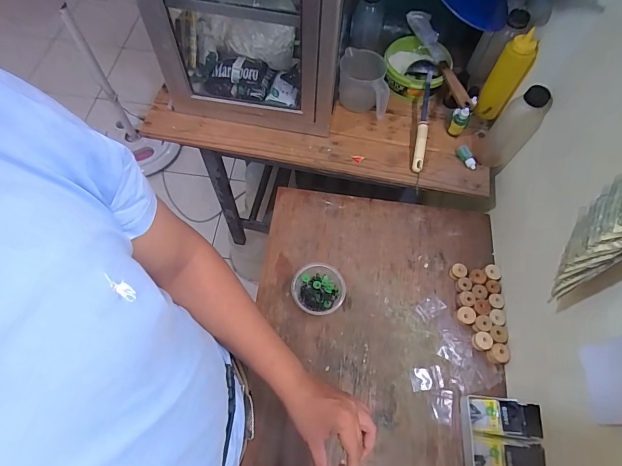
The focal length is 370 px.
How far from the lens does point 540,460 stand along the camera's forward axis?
58.1 centimetres

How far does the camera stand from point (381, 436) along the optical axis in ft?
2.147

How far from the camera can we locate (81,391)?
216mm

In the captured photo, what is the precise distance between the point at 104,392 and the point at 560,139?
0.816 metres

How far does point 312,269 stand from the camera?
744mm

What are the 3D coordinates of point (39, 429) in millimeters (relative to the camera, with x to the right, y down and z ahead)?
(-140, 101, 192)

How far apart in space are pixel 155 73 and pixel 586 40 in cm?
195.8

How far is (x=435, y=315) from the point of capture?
75.1cm

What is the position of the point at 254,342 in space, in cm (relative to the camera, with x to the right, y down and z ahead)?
(-7.5, 14.4, 49.0)

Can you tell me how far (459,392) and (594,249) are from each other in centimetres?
37.6

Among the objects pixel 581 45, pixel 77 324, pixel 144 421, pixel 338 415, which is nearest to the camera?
pixel 77 324

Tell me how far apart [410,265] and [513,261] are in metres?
0.235

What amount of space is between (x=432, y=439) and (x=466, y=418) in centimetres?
7.3

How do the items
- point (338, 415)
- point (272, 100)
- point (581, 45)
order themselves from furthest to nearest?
point (272, 100) > point (581, 45) > point (338, 415)

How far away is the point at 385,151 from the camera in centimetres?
83.1

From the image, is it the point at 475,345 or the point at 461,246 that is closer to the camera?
the point at 475,345

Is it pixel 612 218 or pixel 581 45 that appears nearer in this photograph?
pixel 612 218

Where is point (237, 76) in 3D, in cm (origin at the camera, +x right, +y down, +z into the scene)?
(-15.4, -32.8, 77.9)

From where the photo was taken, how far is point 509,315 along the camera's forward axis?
2.527 ft

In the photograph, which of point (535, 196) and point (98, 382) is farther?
point (535, 196)

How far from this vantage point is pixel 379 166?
2.664ft

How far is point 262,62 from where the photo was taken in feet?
2.643

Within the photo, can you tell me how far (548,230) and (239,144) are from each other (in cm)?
67.7
